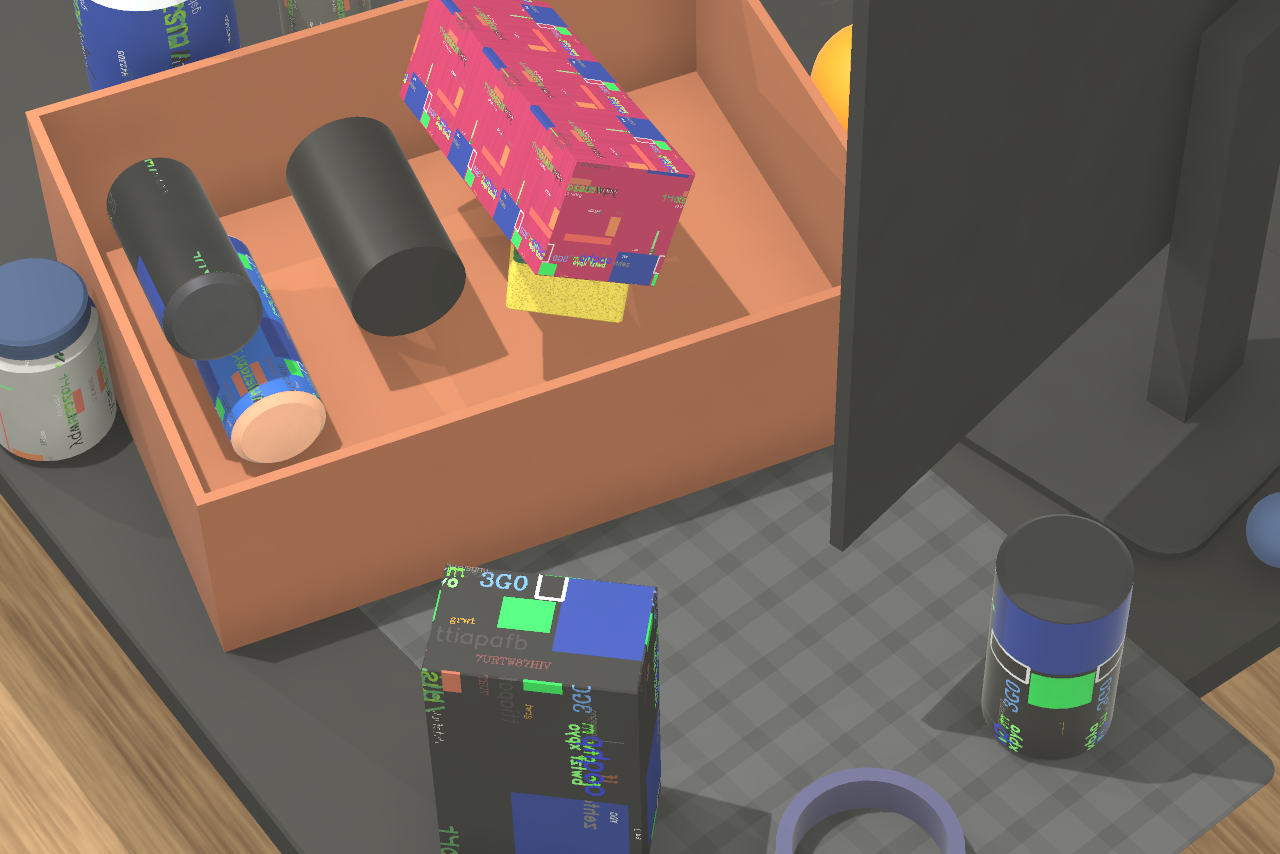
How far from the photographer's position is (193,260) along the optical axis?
1730mm

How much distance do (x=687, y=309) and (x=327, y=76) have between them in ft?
0.790

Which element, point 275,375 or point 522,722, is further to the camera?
point 275,375

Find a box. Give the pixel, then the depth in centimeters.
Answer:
(543, 713), 152.6 centimeters

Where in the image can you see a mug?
[375, 226]

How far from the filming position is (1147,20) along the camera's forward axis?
1551mm

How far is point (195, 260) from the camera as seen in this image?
5.674 ft

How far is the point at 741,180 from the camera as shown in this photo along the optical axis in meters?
1.935

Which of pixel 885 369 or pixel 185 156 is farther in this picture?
pixel 185 156

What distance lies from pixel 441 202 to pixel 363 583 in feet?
0.950

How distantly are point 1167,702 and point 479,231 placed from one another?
0.489m

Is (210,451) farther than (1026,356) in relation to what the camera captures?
Yes

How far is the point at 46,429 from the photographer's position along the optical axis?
178.3 centimetres

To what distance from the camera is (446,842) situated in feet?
5.320

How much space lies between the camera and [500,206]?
172.9 cm

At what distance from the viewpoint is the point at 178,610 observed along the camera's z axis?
1.743 meters

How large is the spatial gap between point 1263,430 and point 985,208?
347mm

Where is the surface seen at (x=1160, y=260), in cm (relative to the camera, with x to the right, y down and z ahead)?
(29.2, -9.4, 187.9)

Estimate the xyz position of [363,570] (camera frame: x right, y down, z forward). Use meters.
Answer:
(-0.142, 0.074, 1.722)
